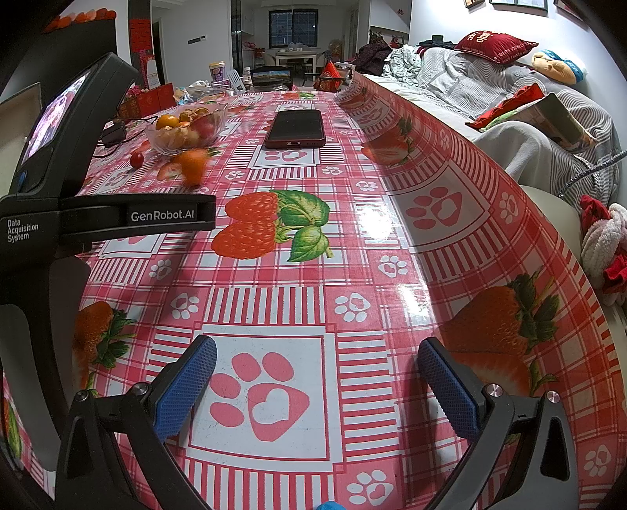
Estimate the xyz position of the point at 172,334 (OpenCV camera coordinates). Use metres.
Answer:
(-0.080, 0.037, 0.114)

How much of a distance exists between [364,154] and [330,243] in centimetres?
15.0

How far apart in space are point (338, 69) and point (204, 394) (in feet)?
8.898

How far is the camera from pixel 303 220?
0.172m

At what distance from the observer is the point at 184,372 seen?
0.075 m

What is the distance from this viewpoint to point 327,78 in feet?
5.805

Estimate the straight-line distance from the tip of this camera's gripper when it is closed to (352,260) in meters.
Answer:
0.050

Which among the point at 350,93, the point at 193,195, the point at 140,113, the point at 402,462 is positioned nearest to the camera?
the point at 402,462

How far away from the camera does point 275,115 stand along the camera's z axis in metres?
0.330

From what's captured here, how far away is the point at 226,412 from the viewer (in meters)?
0.090

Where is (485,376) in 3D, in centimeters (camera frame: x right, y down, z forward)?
(8.3, 5.2, 8.8)

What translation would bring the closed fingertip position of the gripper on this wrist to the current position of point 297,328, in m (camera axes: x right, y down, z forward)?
(-0.011, -0.006, -0.010)

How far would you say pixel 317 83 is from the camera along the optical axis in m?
1.904

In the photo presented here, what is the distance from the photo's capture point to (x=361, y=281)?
138mm

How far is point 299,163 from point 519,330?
235 millimetres

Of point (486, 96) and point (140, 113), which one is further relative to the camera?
point (140, 113)

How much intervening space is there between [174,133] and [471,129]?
980 mm

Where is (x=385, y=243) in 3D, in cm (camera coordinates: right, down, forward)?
(4.7, -1.7, 15.8)

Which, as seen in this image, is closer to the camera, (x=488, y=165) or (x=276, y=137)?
(x=488, y=165)

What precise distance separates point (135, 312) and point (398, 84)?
2092 millimetres

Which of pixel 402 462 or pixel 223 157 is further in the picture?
pixel 223 157

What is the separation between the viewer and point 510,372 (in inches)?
3.07

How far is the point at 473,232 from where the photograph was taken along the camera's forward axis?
0.131m

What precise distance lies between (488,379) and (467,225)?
97 mm

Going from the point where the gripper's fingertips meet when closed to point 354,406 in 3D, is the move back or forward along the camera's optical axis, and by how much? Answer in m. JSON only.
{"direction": "back", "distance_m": 0.035}

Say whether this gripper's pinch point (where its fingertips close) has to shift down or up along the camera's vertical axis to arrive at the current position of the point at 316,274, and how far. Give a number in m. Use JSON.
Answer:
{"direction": "up", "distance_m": 0.033}

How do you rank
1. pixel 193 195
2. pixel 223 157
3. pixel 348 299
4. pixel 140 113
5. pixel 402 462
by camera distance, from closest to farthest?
pixel 402 462, pixel 193 195, pixel 348 299, pixel 223 157, pixel 140 113
